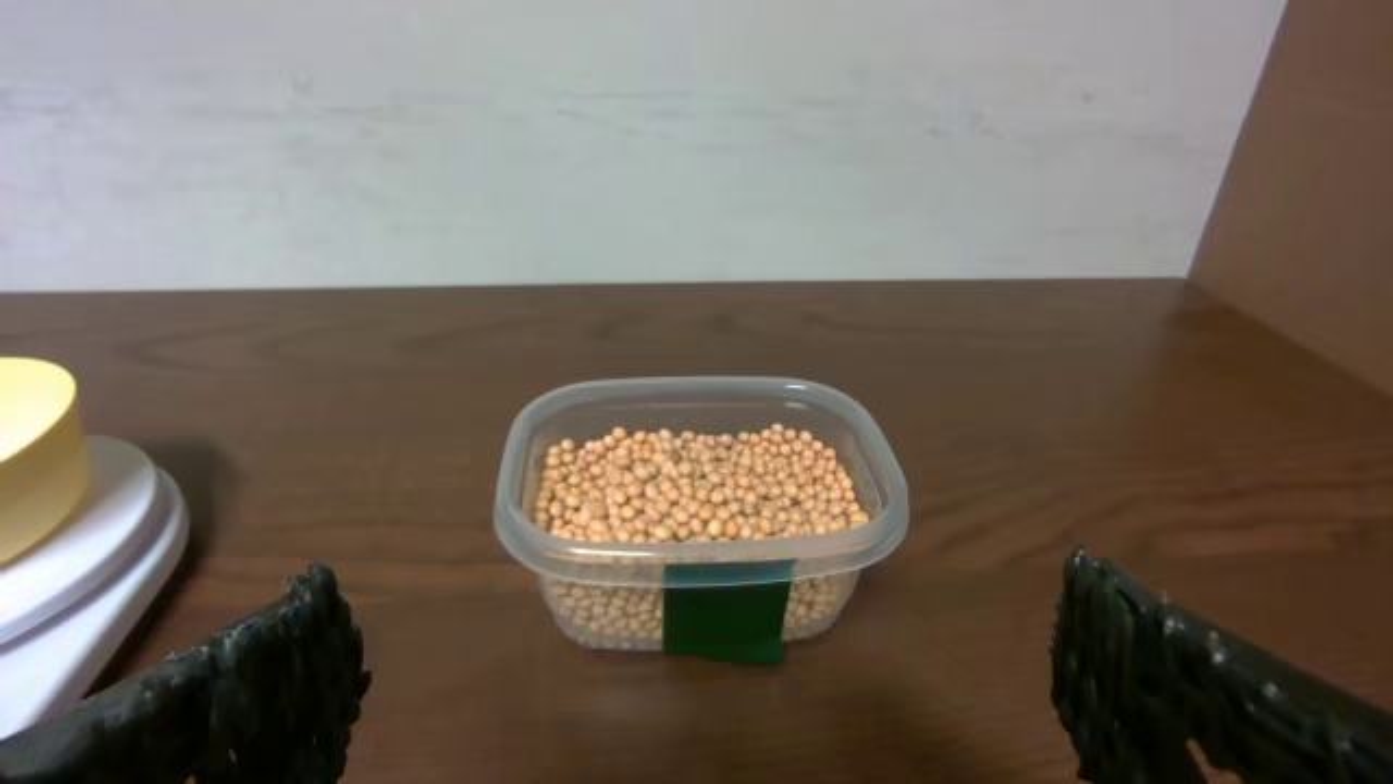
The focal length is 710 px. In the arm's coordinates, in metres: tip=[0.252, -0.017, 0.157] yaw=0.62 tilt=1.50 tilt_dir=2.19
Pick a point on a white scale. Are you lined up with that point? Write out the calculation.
White scale: at (79, 586)
Where the gripper would land if lowered straight down: below the image
Gap right in the image ~ -0.235 m
Gap up in the image ~ 0.131 m
Image right, in the arm's axes = (cos(yaw), sin(yaw)) = (cos(0.62), sin(0.62)) = (0.814, 0.581)
Image up, in the arm's axes = (-sin(yaw), cos(yaw)) = (-0.581, 0.814)
Move = gap right * image right + gap up * image up = -0.235 * (0.814, 0.581) + 0.131 * (-0.581, 0.814) = (-0.267, -0.030) m
Goal = tip + move = (0.252, -0.017) + (-0.267, -0.030) = (-0.015, -0.047) m
Length of the move = sqrt((-0.267)**2 + (-0.030)**2) = 0.269 m
Lined up (within 0.02 m)? 0.269 >= 0.02, so no
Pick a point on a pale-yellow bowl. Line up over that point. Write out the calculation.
Pale-yellow bowl: at (40, 423)
Where the gripper would land if lowered straight down: below the image
Gap right in the image ~ -0.257 m
Gap up in the image ~ 0.167 m
Image right, in the arm's axes = (cos(yaw), sin(yaw)) = (cos(0.62), sin(0.62)) = (0.814, 0.581)
Image up, in the arm's axes = (-sin(yaw), cos(yaw)) = (-0.581, 0.814)
Move = gap right * image right + gap up * image up = -0.257 * (0.814, 0.581) + 0.167 * (-0.581, 0.814) = (-0.306, -0.013) m
Goal = tip + move = (0.252, -0.017) + (-0.306, -0.013) = (-0.054, -0.030) m
Length of the move = sqrt((-0.306)**2 + (-0.013)**2) = 0.306 m
Lined up already (within 0.02 m)? 0.306 >= 0.02, so no
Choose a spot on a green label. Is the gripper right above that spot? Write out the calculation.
Green label: at (723, 621)
Where the gripper would land if lowered straight down: below the image
Gap right in the image ~ 0.014 m
Gap up in the image ~ 0.130 m
Image right, in the arm's axes = (cos(yaw), sin(yaw)) = (cos(0.62), sin(0.62)) = (0.814, 0.581)
Image up, in the arm's axes = (-sin(yaw), cos(yaw)) = (-0.581, 0.814)
Move = gap right * image right + gap up * image up = 0.014 * (0.814, 0.581) + 0.130 * (-0.581, 0.814) = (-0.064, 0.114) m
Goal = tip + move = (0.252, -0.017) + (-0.064, 0.114) = (0.188, 0.097) m
Length of the move = sqrt((-0.064)**2 + 0.114**2) = 0.131 m
Lined up (within 0.02 m)? 0.131 >= 0.02, so no
